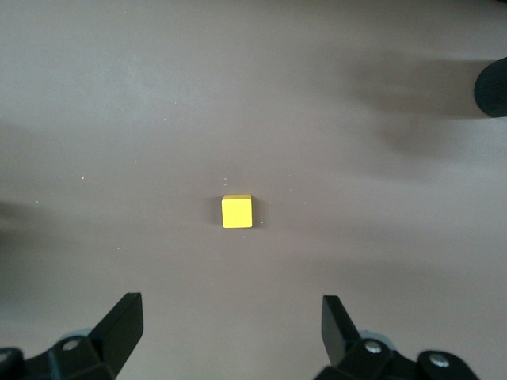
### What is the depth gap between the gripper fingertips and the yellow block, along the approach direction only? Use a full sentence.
The forward offset of the yellow block from the gripper's fingertips along the tool axis is 35.2 centimeters.

